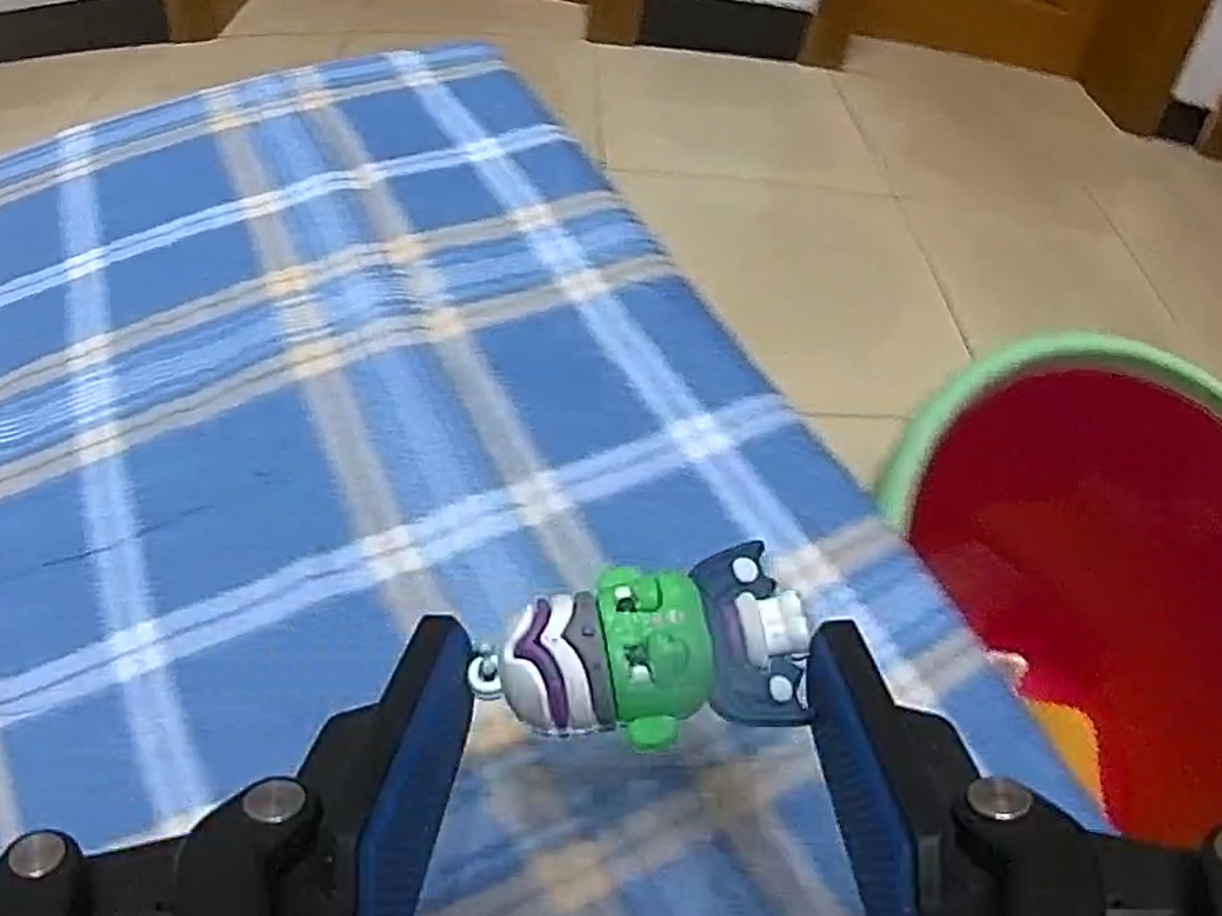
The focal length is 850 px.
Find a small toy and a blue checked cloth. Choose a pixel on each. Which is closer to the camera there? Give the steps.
Small toy: at (640, 650), depth ≈ 11.5 cm
Blue checked cloth: at (80, 469), depth ≈ 19.0 cm
Compare the depths: 11.5 < 19.0
Closer to the camera: small toy
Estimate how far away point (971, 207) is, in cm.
140.3
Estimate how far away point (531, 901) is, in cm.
14.4
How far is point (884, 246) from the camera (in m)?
1.276
